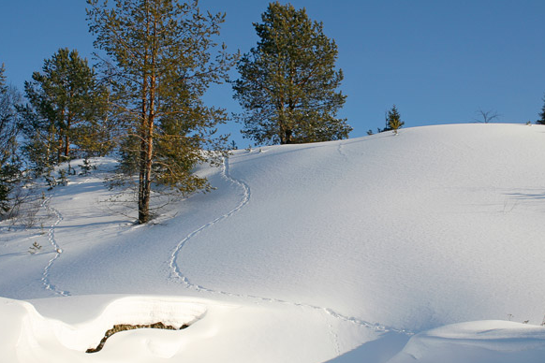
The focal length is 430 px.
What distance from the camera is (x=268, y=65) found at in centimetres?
2118

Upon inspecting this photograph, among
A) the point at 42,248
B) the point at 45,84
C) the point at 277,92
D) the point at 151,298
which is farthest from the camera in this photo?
the point at 45,84

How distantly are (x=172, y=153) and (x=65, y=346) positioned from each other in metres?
10.8

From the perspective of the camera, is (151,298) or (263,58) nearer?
(151,298)

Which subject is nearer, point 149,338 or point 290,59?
point 149,338

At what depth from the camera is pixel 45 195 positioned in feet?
56.1

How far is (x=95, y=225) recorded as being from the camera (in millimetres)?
13734

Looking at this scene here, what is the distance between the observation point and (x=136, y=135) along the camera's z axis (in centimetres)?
1292

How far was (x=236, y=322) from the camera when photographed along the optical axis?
564 cm

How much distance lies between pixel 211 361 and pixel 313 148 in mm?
12032

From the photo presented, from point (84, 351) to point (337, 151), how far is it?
40.2 ft

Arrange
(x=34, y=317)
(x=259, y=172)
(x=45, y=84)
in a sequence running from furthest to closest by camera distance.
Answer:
(x=45, y=84) > (x=259, y=172) > (x=34, y=317)

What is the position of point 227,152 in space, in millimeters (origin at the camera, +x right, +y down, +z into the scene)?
(-1544, -1000, 14620)

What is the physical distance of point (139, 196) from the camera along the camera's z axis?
1360 centimetres

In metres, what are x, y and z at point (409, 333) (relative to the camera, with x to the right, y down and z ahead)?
(1.95, 2.17, 6.16)

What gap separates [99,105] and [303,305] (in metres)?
9.21

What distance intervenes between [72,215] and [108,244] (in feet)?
11.9

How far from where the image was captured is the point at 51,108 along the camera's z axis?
24781 millimetres

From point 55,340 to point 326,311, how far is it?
439cm

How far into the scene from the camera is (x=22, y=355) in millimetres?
2721

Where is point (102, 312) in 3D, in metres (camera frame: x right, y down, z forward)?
(-1.81, 1.40, 4.47)

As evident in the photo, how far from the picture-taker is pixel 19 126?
833 inches

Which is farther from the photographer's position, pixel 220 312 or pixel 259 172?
pixel 259 172
